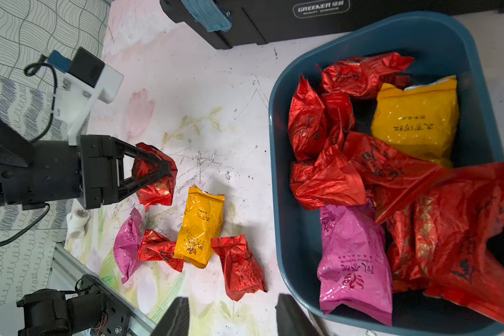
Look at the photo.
Forward distance along the gripper's pointing direction, fingertips to the red tea bag at column 243, row 274?
A. 67 mm
B. 143 mm
C. 304 mm
B. 143 mm
Does the end effector need a leftward or rightward shift to align with the blue box at column 426, row 36?
A. right
B. left
A. right
wrist view, how much up or down to line the jaws with the blue box at column 426, row 36?
A. down by 109 mm
B. up by 109 mm
B. up by 109 mm
Fingertips to the yellow tea bag at column 202, row 222, what's the distance?
A. 105 mm
B. 71 mm
C. 233 mm
D. 156 mm
C. 233 mm
Depth estimate for the blue box at column 426, row 36, please.
A. 187 mm
B. 350 mm
A. 187 mm
